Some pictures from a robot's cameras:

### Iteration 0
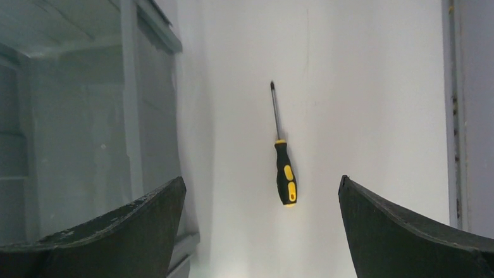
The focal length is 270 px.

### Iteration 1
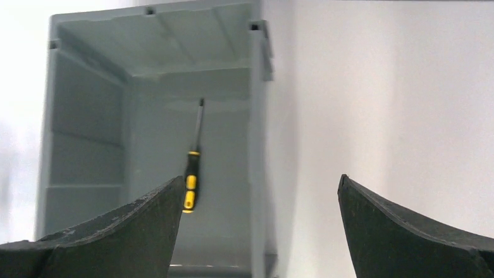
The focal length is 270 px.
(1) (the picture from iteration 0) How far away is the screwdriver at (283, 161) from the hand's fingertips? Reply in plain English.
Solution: The screwdriver at (283, 161) sits 27.4cm from the gripper's fingertips.
